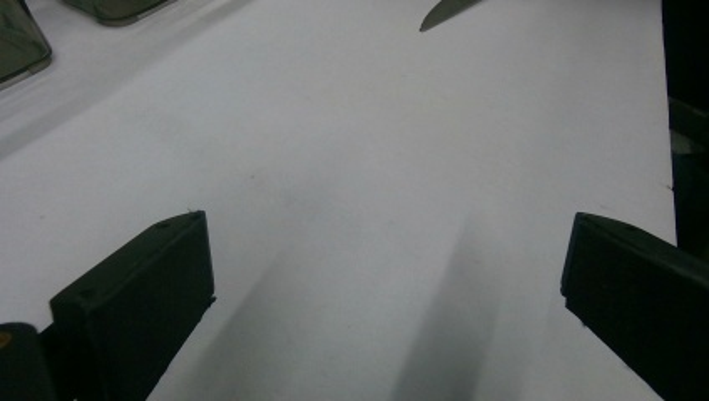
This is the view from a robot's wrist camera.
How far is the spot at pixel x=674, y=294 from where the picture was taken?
6.0cm
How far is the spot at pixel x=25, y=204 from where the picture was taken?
11.8cm
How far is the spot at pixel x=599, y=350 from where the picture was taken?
12.3cm
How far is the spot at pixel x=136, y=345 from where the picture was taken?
6.1cm
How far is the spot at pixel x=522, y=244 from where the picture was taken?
14.2cm
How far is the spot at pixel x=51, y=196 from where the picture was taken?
12.1cm
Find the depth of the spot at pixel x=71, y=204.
12.1cm
